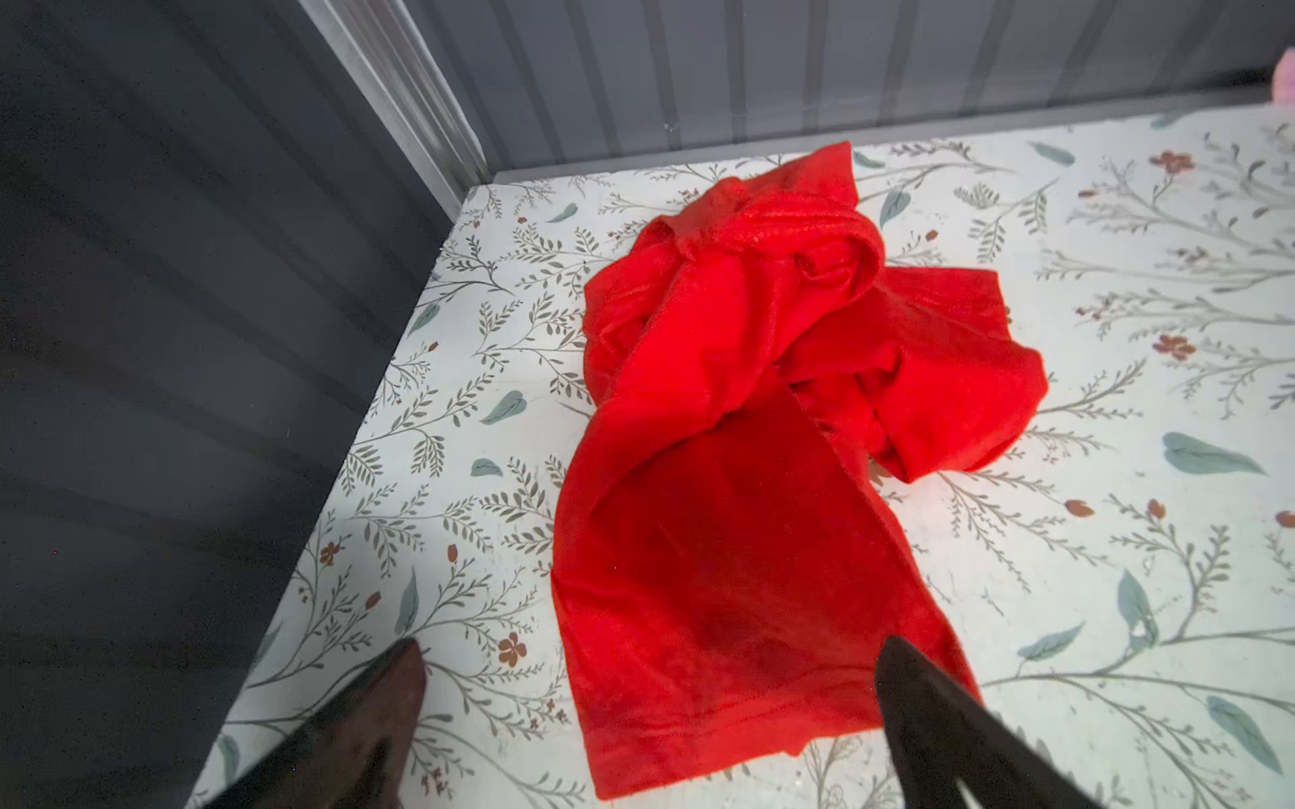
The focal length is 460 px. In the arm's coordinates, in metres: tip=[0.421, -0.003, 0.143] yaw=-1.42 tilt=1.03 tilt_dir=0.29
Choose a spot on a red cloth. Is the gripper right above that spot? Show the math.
Red cloth: at (775, 358)
Spot straight below the gripper: (704, 682)
Error right in the image ≈ 0.046 m
Error up in the image ≈ 0.117 m
Image right, in the arm's axes = (cos(yaw), sin(yaw)) = (cos(-1.42), sin(-1.42)) = (0.150, -0.989)
Image up, in the arm's axes = (-sin(yaw), cos(yaw)) = (0.989, 0.150)
Move = error right * image right + error up * image up = 0.046 * (0.150, -0.989) + 0.117 * (0.989, 0.150) = (0.123, -0.028) m
Target = tip + move = (0.421, -0.003) + (0.123, -0.028) = (0.544, -0.031) m
Length of the move = sqrt(0.123^2 + (-0.028)^2) = 0.126 m
Lined up (within 0.02 m)? 0.126 >= 0.02, so no
